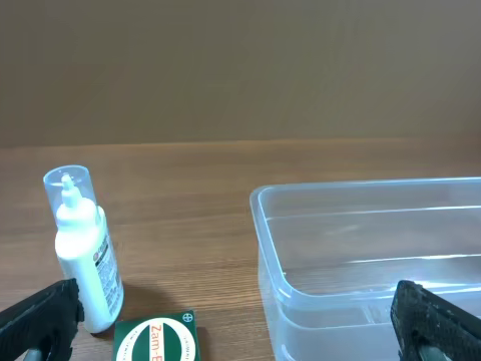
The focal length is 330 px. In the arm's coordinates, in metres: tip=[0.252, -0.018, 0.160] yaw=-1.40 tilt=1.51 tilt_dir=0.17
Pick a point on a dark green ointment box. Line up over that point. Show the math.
Dark green ointment box: pixel (158, 337)
Where the gripper would land: below the image
Gap right in the image ≈ -0.055 m
Gap up in the image ≈ 0.085 m
Image right, in the arm's axes = (cos(yaw), sin(yaw)) = (cos(-1.40), sin(-1.40)) = (0.170, -0.985)
Image up, in the arm's axes = (-sin(yaw), cos(yaw)) = (0.985, 0.170)
Move = gap right × image right + gap up × image up = -0.055 × (0.170, -0.985) + 0.085 × (0.985, 0.170) = (0.074, 0.069) m
Target = tip + move = (0.252, -0.018) + (0.074, 0.069) = (0.326, 0.051) m
Distance to move = √(0.074² + 0.069²) = 0.101 m
Lined up before the move (within 0.02 m)? 0.101 ≥ 0.02, so no
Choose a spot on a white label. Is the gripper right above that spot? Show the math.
White label: pixel (104, 255)
Where the gripper would land: below the image
Gap right in the image ≈ -0.101 m
Gap up in the image ≈ 0.121 m
Image right, in the arm's axes = (cos(yaw), sin(yaw)) = (cos(-1.40), sin(-1.40)) = (0.170, -0.985)
Image up, in the arm's axes = (-sin(yaw), cos(yaw)) = (0.985, 0.170)
Move = gap right × image right + gap up × image up = -0.101 × (0.170, -0.985) + 0.121 × (0.985, 0.170) = (0.102, 0.120) m
Target = tip + move = (0.252, -0.018) + (0.102, 0.120) = (0.354, 0.102) m
Distance to move = √(0.102² + 0.120²) = 0.157 m
Lined up (within 0.02 m)? 0.157 ≥ 0.02, so no
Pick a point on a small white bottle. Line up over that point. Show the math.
Small white bottle: pixel (82, 240)
Where the gripper would land: below the image
Gap right in the image ≈ -0.109 m
Gap up in the image ≈ 0.111 m
Image right, in the arm's axes = (cos(yaw), sin(yaw)) = (cos(-1.40), sin(-1.40)) = (0.170, -0.985)
Image up, in the arm's axes = (-sin(yaw), cos(yaw)) = (0.985, 0.170)
Move = gap right × image right + gap up × image up = -0.109 × (0.170, -0.985) + 0.111 × (0.985, 0.170) = (0.091, 0.126) m
Target = tip + move = (0.252, -0.018) + (0.091, 0.126) = (0.343, 0.108) m
Distance to move = √(0.091² + 0.126²) = 0.155 m
Lined up before the move (within 0.02 m)? 0.155 ≥ 0.02, so no
